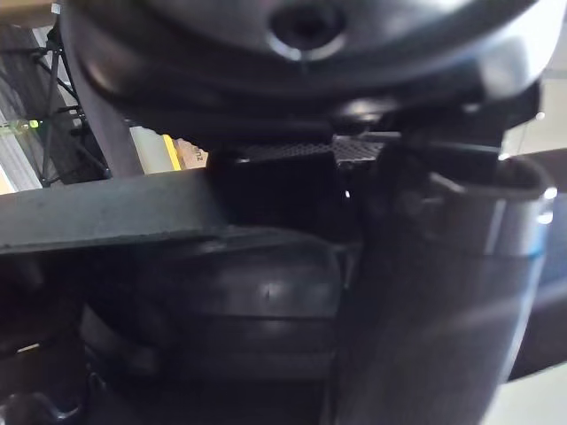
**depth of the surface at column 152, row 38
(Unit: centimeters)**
3.8

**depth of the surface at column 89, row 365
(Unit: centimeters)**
7.6

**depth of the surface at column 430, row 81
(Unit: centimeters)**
4.0

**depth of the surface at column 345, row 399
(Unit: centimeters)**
6.5

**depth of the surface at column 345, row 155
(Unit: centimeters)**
6.3

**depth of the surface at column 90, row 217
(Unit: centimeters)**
6.6

